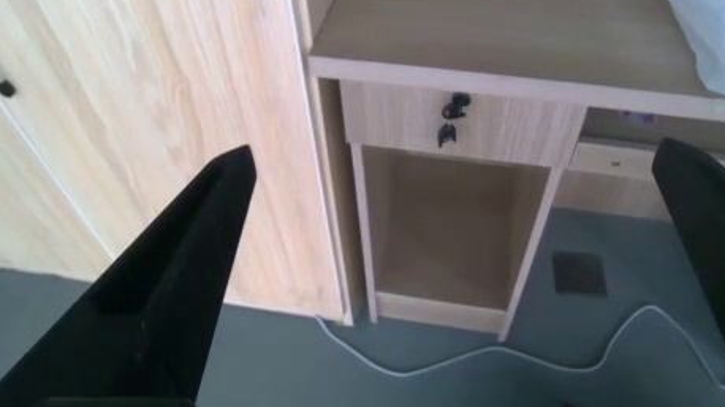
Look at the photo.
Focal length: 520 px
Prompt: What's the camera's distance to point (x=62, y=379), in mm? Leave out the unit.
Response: 78

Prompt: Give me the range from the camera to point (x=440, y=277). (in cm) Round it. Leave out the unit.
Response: 97

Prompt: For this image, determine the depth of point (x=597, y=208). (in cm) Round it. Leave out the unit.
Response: 114

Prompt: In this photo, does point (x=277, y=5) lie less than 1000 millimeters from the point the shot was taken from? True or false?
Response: True

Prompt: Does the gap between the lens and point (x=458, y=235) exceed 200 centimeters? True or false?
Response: False

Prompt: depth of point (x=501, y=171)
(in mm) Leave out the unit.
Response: 1102

